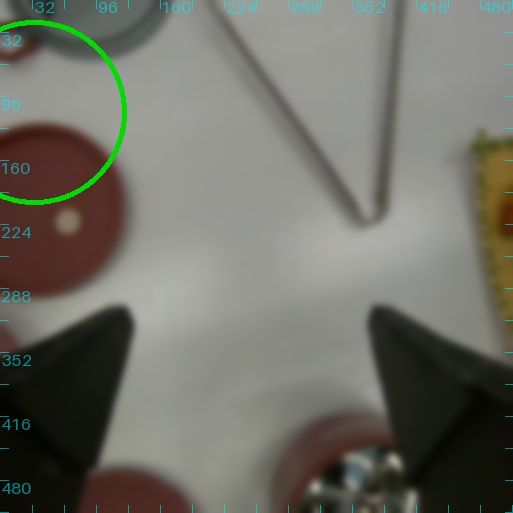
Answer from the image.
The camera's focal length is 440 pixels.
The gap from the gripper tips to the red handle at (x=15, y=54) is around 350 millimetres.
